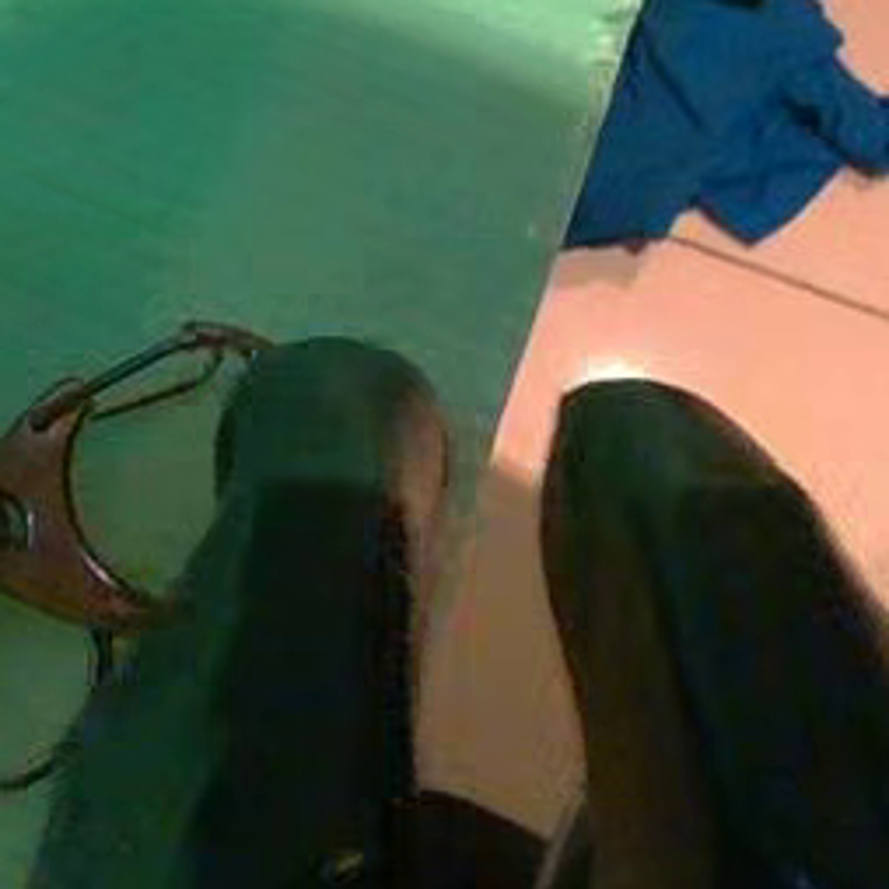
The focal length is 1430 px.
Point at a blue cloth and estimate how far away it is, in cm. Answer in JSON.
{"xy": [740, 110], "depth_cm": 82.4}
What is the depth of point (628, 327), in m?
0.814
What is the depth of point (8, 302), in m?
0.125
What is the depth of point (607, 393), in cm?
10.9
